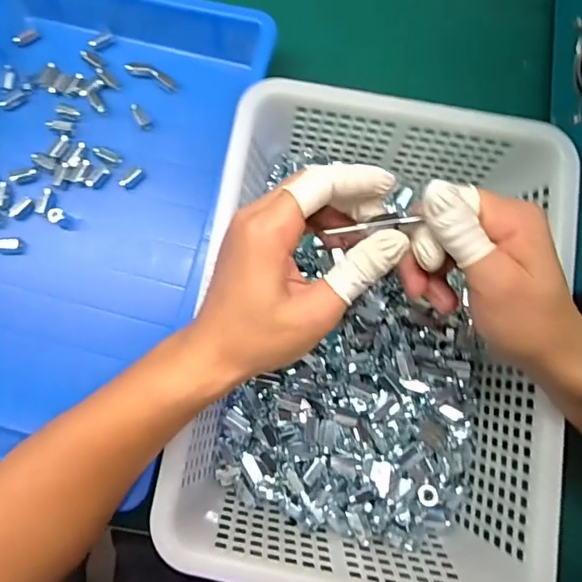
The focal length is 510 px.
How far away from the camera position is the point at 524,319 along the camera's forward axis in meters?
0.255

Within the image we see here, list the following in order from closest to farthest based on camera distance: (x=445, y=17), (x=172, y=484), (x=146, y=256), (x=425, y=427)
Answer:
(x=172, y=484) → (x=425, y=427) → (x=146, y=256) → (x=445, y=17)

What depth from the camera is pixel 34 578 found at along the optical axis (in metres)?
0.273

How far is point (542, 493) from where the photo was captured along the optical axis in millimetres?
332

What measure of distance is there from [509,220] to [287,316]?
0.393 ft

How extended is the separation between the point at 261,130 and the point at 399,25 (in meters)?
0.258

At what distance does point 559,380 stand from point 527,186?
160mm

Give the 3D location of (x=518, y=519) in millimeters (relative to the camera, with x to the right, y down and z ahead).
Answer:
(139, 139, 343)

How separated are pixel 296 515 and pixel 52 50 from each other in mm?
426

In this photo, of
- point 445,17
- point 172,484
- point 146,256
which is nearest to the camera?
point 172,484

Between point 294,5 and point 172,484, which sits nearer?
point 172,484

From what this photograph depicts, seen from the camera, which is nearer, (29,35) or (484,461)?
(484,461)

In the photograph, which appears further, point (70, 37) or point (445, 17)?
point (445, 17)

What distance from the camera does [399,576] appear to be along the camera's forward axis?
13.26 inches

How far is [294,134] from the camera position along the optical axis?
0.389 meters

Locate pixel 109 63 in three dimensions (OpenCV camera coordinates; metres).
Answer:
(-0.159, -0.199, 0.418)

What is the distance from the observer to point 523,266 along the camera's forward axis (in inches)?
10.04

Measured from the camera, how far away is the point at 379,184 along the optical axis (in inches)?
10.22

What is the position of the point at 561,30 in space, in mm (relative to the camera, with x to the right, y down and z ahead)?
(225, -219, 427)

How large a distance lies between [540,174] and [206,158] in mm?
250

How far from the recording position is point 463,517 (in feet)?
1.275

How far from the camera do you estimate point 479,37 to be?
482 millimetres

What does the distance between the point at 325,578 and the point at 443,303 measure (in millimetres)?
176
